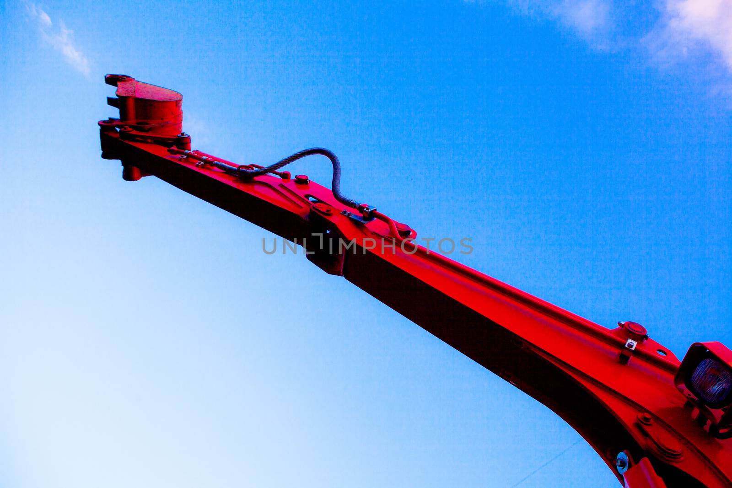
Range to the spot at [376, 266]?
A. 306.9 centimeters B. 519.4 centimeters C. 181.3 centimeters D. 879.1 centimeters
C.

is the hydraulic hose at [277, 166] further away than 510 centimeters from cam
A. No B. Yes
A.

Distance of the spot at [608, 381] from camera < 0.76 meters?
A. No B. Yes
A.

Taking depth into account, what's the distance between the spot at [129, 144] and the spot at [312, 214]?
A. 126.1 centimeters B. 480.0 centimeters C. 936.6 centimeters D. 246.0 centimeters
A.

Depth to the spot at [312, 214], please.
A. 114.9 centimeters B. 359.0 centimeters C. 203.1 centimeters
C.

